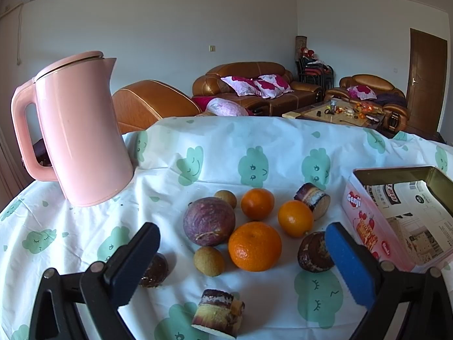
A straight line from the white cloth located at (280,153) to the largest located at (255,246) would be 17.0 cm long.
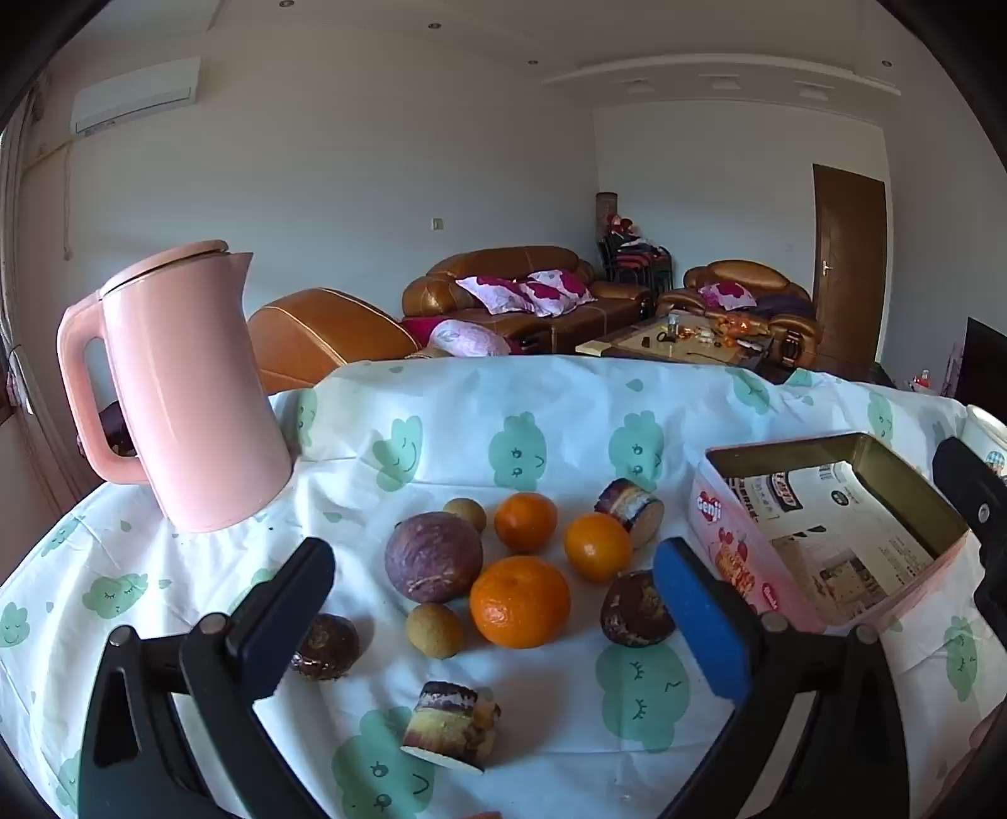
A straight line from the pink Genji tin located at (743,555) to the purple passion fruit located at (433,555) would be 15.7 cm long.
